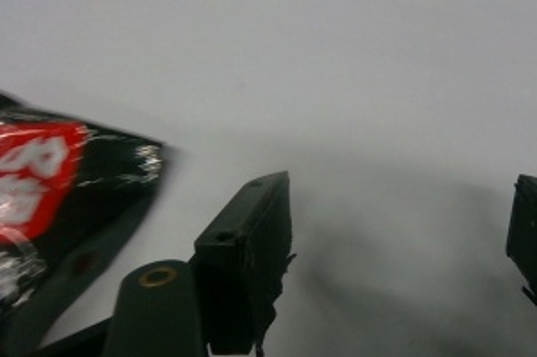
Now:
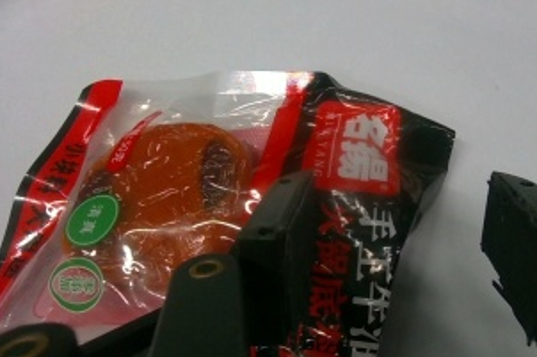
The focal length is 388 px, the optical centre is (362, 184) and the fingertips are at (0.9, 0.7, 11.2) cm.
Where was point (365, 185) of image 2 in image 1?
out of view
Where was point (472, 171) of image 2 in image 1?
[190, 188]
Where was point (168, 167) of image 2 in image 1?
out of view
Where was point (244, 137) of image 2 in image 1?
out of view
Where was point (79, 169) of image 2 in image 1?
out of view
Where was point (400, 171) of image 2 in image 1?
[65, 205]
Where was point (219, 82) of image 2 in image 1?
out of view
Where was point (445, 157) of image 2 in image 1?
[150, 177]
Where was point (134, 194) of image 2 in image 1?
out of view
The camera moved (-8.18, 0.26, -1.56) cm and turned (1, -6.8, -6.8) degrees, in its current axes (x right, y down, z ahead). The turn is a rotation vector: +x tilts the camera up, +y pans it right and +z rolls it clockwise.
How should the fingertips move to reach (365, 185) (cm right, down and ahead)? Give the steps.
In image 1: out of view, so can't triangulate
Depth by eye ≈ 12.2 cm
Right of the camera = (x − centre x) × depth ÷ focal length = (365 − 362) × 12.2 ÷ 388 = 0.1 cm
Down from the camera = (y − centre y) × depth ÷ focal length = (185 − 184) × 12.2 ÷ 388 = 0.0 cm
Offset = (right, down, depth) − fingertips = (0.1, 0.0, 12.2) − (0.9, 0.7, 11.2) = (-0.8, -0.7, 1.0) cm
Between the fingers? maybe
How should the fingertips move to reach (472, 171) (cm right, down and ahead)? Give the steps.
In image 1: (190, 188)
Lens distortion: small
Without the rotation = (190, 188) rotated by (-1, 6.8, 6.8) degrees = (243, 178)
Shift in x = 243 − 472 = -229 px
Pixels from centre = 243 − 362 = -119 px
Depth = (focal length × move right − pixels from centre × move ahead) ÷ shift = (388 × (-8.18) − (-119) × (-1.56)) ÷ (-229) = (-3173.84 − 185.64) ÷ (-229) = -3359.48 ÷ (-229) = 14.7 cm
Right of the camera = (x − centre x) × depth ÷ focal length = (472 − 362) × 14.7 ÷ 388 = 4.2 cm
Down from the camera = (y − centre y) × depth ÷ focal length = (171 − 184) × 14.7 ÷ 388 = -0.5 cm
Offset = (right, down, depth) − fingertips = (4.2, -0.5, 14.7) − (0.9, 0.7, 11.2) = (3.3, -1.2, 3.5) cm
Between the fingers? no
